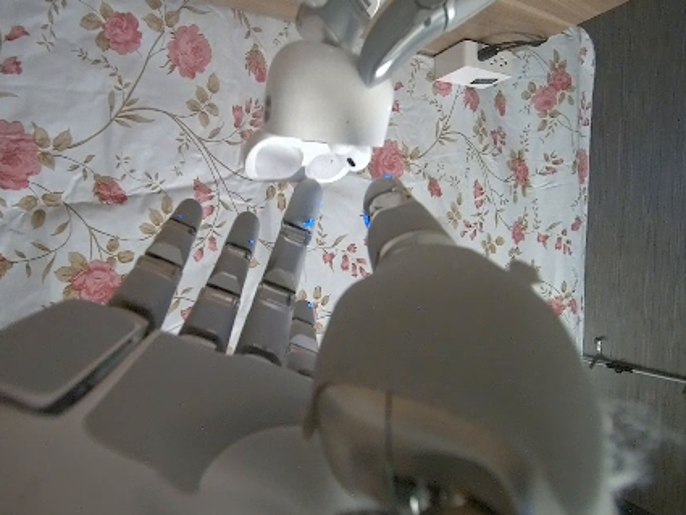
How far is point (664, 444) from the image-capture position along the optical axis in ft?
5.28

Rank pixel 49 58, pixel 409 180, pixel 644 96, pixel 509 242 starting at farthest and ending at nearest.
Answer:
pixel 644 96, pixel 509 242, pixel 409 180, pixel 49 58

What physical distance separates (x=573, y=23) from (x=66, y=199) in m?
0.86

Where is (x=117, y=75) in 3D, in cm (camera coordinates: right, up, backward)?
(-30.5, 22.7, -45.0)

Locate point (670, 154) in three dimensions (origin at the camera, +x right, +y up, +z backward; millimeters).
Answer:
(1115, 326, -1450)

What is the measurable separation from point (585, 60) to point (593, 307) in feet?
3.67

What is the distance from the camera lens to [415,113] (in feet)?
2.41

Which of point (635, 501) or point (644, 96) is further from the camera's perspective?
point (635, 501)

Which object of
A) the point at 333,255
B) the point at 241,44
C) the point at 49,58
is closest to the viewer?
the point at 49,58

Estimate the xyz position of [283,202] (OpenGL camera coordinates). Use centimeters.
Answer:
(-10.2, 8.3, -58.6)

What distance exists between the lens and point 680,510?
1610mm

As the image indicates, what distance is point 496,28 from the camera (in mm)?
686

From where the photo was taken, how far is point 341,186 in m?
0.65

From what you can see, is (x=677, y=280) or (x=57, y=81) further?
(x=677, y=280)

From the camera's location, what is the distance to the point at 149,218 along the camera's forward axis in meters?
0.48

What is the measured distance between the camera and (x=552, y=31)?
728 millimetres

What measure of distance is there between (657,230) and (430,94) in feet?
4.09

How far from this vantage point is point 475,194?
2.706 ft

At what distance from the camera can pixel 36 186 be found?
41.0cm

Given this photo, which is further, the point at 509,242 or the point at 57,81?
the point at 509,242

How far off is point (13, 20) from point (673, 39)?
6.002ft

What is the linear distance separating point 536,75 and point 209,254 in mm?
816

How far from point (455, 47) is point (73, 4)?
0.63m
